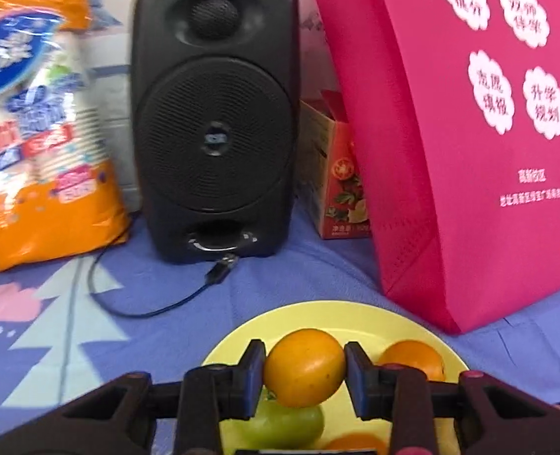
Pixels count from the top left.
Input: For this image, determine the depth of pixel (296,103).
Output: 27.0 cm
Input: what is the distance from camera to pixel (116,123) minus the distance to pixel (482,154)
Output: 11.0 cm
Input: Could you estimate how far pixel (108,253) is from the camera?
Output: 31.5 cm
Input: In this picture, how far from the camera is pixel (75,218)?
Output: 28.9 cm
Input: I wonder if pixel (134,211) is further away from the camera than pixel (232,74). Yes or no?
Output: Yes
